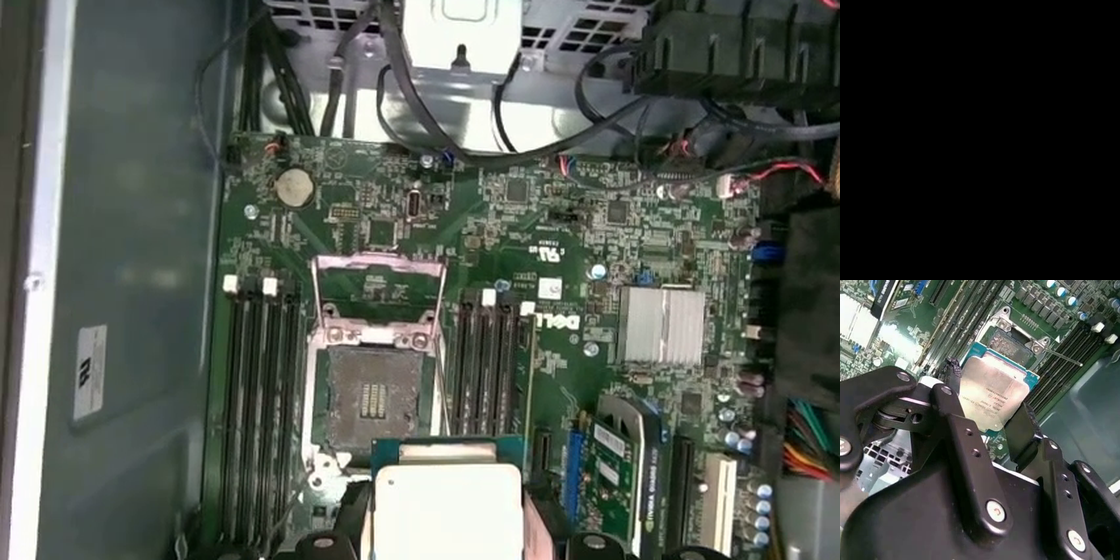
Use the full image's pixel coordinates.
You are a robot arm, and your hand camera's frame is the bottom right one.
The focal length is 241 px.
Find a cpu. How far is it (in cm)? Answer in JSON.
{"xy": [992, 392], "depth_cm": 15.0}
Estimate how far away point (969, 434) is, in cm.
9.1
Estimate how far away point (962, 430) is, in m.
0.089
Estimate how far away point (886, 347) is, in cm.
27.7
